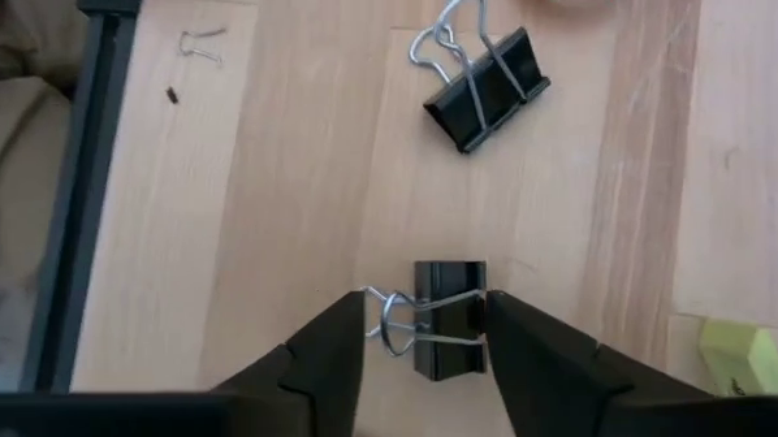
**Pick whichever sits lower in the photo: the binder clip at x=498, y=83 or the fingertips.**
The fingertips.

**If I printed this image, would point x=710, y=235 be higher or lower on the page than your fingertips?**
Higher.

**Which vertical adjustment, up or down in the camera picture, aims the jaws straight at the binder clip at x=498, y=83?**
Up.

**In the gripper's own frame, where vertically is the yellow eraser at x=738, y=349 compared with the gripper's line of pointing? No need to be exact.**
Down 10 mm.

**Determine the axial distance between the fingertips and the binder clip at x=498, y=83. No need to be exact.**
About 35 mm.

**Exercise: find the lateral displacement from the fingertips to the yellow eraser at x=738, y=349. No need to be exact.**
Right 81 mm.

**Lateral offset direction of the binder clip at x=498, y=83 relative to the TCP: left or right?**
Right.

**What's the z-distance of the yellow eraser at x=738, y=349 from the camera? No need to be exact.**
About 108 mm.

